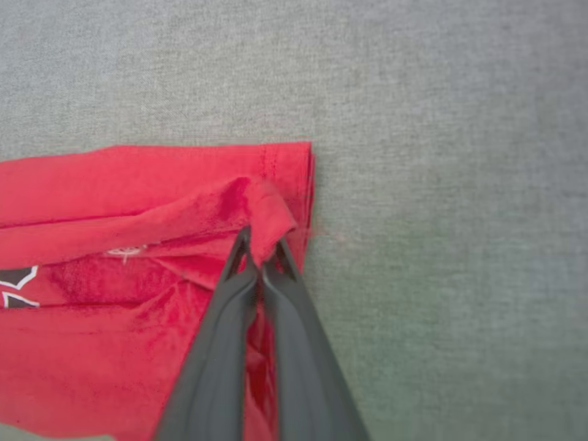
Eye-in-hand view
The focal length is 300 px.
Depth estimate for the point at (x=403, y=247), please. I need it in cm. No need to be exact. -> 12 cm
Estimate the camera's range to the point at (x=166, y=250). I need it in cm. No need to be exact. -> 12 cm
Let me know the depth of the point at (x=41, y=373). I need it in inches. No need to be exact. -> 5 in
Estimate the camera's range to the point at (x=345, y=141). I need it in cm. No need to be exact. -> 13 cm
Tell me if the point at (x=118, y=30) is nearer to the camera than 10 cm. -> nope
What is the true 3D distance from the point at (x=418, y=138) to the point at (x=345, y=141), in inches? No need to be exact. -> 1 in
